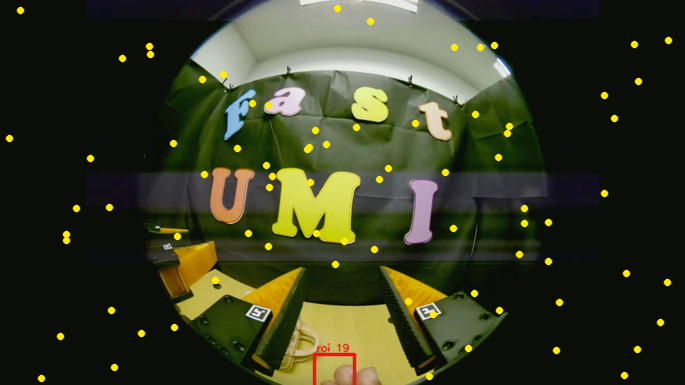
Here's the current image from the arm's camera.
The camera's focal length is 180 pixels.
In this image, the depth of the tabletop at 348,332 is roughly 21.6 inches.
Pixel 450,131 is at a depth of 31.1 inches.
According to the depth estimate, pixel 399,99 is 30.1 inches from the camera.
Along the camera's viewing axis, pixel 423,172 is 29.7 inches out.
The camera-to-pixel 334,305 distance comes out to 29.9 inches.
